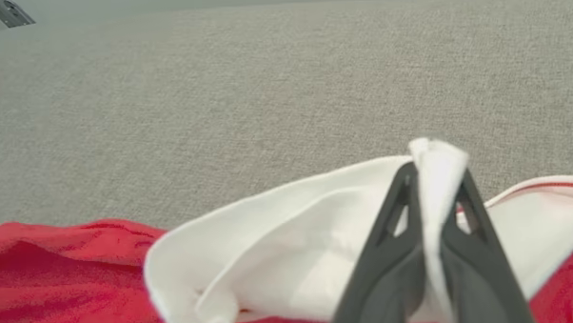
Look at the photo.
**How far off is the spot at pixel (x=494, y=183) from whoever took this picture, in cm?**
20

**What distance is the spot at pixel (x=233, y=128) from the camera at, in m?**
0.31

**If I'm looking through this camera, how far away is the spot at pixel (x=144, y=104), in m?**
0.36

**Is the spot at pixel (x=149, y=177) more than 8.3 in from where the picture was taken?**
Yes.

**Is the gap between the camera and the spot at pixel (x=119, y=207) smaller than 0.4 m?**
Yes.

